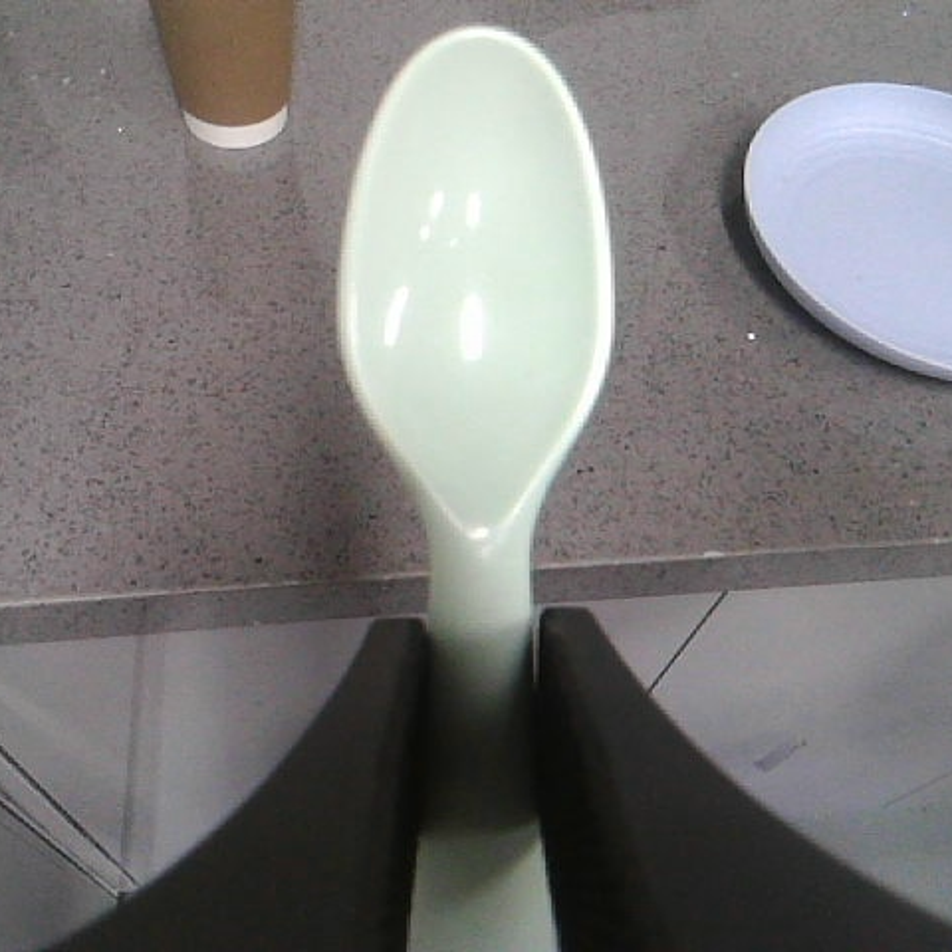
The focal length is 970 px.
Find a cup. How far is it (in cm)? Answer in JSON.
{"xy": [227, 48], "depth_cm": 49.7}
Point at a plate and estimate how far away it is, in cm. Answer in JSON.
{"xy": [923, 219], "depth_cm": 57.4}
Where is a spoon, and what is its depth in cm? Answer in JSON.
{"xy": [473, 258], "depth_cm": 12.1}
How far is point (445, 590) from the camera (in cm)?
11.6
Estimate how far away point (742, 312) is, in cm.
52.8
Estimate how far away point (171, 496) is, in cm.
43.2
